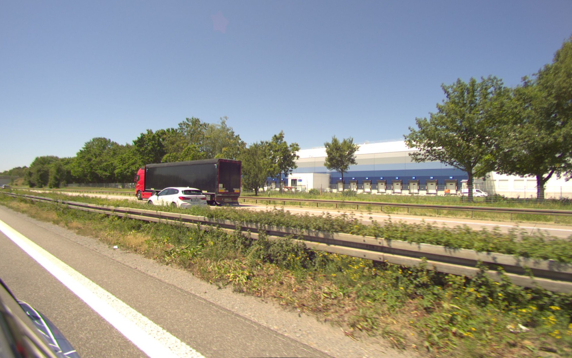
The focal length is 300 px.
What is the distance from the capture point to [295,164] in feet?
171

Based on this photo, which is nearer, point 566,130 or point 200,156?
point 566,130

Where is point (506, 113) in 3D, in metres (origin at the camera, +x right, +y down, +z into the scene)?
(22.86, -6.40, 30.24)

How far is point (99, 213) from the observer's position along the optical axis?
1083 centimetres

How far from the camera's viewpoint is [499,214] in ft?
66.8

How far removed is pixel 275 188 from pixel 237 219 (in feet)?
111

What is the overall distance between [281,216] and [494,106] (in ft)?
93.0

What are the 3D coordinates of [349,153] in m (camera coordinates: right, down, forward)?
(9.96, -3.46, 43.59)

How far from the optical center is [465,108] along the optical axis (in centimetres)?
3051

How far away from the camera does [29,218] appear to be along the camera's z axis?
1359 cm

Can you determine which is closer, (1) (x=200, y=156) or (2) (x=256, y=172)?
(2) (x=256, y=172)

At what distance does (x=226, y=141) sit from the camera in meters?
65.0

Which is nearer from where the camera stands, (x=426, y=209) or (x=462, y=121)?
(x=426, y=209)

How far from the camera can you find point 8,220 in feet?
40.7

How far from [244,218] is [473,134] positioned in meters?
29.0

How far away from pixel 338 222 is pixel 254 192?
12.4 m

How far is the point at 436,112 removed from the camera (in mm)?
34760

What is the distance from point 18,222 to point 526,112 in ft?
120

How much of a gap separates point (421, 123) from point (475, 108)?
576 cm

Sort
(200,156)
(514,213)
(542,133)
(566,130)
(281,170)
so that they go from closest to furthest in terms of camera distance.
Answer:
(514,213), (566,130), (542,133), (281,170), (200,156)

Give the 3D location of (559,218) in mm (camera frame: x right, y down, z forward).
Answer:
(15290, 2161, 16377)

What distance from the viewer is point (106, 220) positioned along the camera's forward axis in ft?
34.6

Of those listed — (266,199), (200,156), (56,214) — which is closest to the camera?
(266,199)
